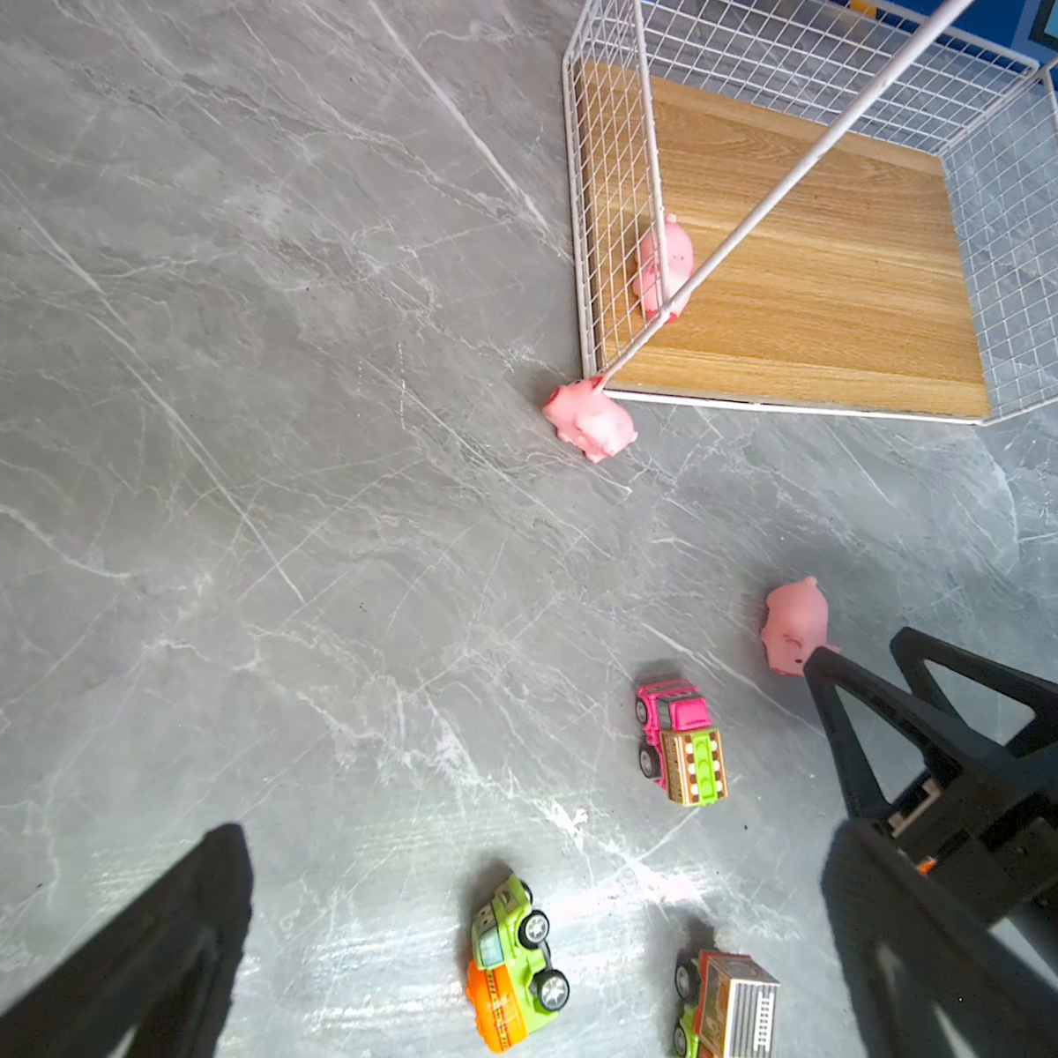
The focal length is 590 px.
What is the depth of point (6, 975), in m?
0.206
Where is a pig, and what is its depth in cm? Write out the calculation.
Position in the image: (591, 420)
Endpoints: (566, 385), (613, 455)
Span in pixels = √((613 − 566)² + (455 − 385)²) = 84 px
Actual span ≈ 3.9 cm
Distance = focal length × actual span ÷ span in pixels = 590 × 3.9 ÷ 84 = 27.4 cm
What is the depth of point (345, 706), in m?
0.256
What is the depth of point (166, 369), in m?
0.257
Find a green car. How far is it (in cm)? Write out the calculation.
Position in the image: (520, 994)
Endpoints: (468, 975), (549, 949)
Span in pixels = √((549 − 468)² + (975 − 949)²) = 85 px
Actual span ≈ 3.4 cm
Distance = focal length × actual span ÷ span in pixels = 590 × 3.4 ÷ 85 = 23.6 cm
